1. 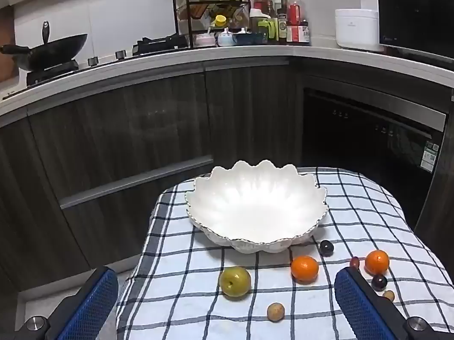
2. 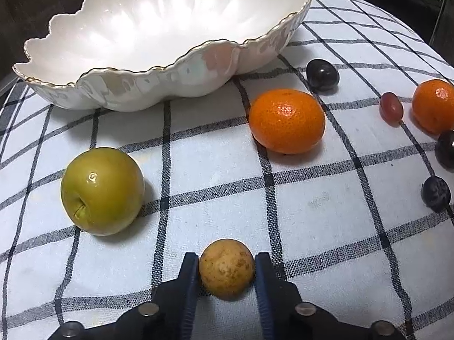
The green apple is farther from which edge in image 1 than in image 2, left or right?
left
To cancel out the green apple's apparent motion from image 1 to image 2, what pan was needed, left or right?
left
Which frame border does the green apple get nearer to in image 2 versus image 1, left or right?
left
